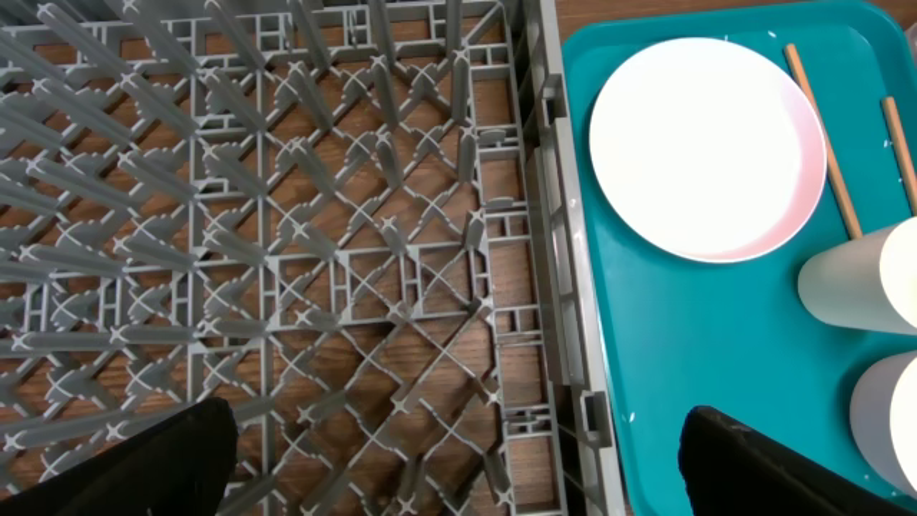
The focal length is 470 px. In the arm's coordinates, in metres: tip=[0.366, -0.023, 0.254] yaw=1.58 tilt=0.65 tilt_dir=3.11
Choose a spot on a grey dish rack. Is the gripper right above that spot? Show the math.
Grey dish rack: at (287, 258)
Spot straight below the gripper: (447, 372)
Offset right in the image ≈ -0.120 m
Offset up in the image ≈ 0.081 m
Image right, in the arm's axes = (cos(yaw), sin(yaw)) = (cos(1.58), sin(1.58)) = (-0.009, 1.000)
Image up, in the arm's axes = (-sin(yaw), cos(yaw)) = (-1.000, -0.009)
Move = offset right × image right + offset up × image up = -0.120 × (-0.009, 1.000) + 0.081 × (-1.000, -0.009) = (-0.080, -0.121) m
New position = tip + move = (0.366, -0.023) + (-0.080, -0.121) = (0.286, -0.144) m
Distance to move = √((-0.080)² + (-0.121)²) = 0.145 m
Lined up (within 0.02 m)? 0.145 ≥ 0.02, so no
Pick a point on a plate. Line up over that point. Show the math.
Plate: at (711, 144)
Spot straight below the gripper: (447, 372)
Offset right in the image ≈ 0.213 m
Offset up in the image ≈ 0.183 m
Image right, in the arm's axes = (cos(yaw), sin(yaw)) = (cos(1.58), sin(1.58)) = (-0.009, 1.000)
Image up, in the arm's axes = (-sin(yaw), cos(yaw)) = (-1.000, -0.009)
Move = offset right × image right + offset up × image up = 0.213 × (-0.009, 1.000) + 0.183 × (-1.000, -0.009) = (-0.185, 0.211) m
New position = tip + move = (0.366, -0.023) + (-0.185, 0.211) = (0.181, 0.188) m
Distance to move = √((-0.185)² + 0.211²) = 0.281 m
Lined up to begin with (within 0.02 m)? 0.281 ≥ 0.02, so no
